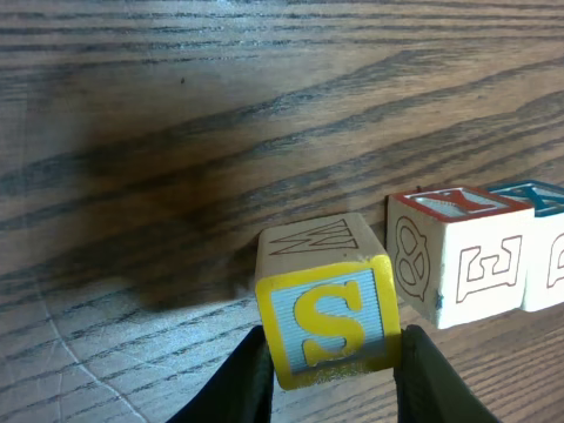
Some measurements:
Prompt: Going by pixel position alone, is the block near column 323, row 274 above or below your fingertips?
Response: above

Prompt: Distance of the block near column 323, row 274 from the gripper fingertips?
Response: 25 millimeters

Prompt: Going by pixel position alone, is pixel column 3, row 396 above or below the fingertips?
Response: below

